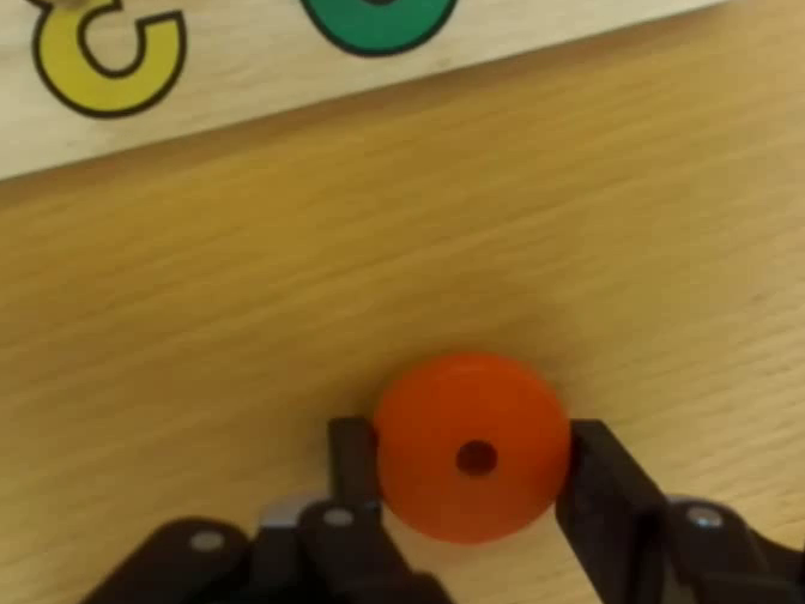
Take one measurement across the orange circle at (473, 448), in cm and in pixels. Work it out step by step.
True size ~ 3.6 cm
Endpoints: (465, 351), (482, 543)
Size in pixels = sqrt((482 - 465)**2 + (543 - 351)**2) = 193 px
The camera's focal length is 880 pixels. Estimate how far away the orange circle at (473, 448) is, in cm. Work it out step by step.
Depth = focal length * true size / size in pixels = 880 * 3.6 / 193 = 16.4 cm
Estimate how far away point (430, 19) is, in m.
0.142
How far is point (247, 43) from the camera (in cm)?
14.3
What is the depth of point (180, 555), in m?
0.114
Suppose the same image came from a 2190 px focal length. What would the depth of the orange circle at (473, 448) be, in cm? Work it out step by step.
Depth = focal length * true size / size in pixels = 2190 * 3.6 / 193 = 40.8 cm
